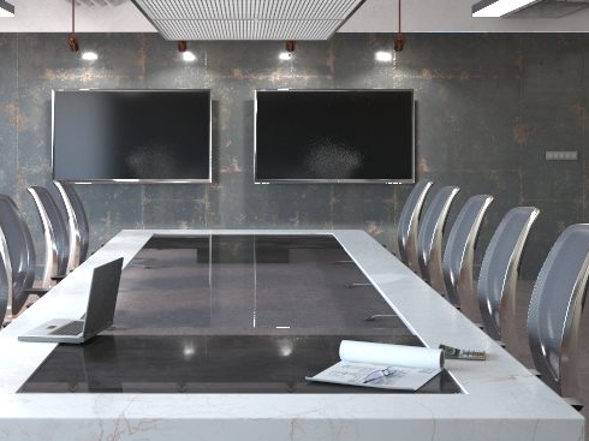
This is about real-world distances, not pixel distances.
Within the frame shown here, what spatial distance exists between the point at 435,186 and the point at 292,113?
5.41 feet

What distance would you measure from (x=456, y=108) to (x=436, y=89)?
0.28m

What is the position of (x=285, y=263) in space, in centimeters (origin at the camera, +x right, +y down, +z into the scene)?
(-6, 25, 638)

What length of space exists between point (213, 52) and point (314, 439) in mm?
8142

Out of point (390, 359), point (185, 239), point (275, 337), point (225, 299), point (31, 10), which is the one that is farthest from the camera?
point (31, 10)

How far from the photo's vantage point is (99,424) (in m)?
2.98

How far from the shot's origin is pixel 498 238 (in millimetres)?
5393

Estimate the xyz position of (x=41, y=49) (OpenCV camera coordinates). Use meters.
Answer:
(-2.59, -1.74, 10.68)

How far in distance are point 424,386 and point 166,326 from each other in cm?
133

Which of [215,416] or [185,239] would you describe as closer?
[215,416]

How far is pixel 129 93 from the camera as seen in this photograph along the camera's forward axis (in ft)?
34.9

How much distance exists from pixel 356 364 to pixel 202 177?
7222 millimetres

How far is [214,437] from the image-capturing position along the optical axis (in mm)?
2995

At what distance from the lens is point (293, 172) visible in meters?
10.8

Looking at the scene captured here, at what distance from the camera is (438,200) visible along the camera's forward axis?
7201 millimetres

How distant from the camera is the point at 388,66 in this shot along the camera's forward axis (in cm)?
1086

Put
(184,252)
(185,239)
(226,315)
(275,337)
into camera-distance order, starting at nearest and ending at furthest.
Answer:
(275,337)
(226,315)
(184,252)
(185,239)

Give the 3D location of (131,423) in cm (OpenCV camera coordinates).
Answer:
(-45, 56, 298)

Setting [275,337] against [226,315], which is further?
[226,315]

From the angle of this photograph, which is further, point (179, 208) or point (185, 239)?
point (179, 208)

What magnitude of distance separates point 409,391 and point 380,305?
5.17ft

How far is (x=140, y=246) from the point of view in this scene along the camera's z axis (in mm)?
7196

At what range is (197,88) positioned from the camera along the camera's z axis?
10793 mm
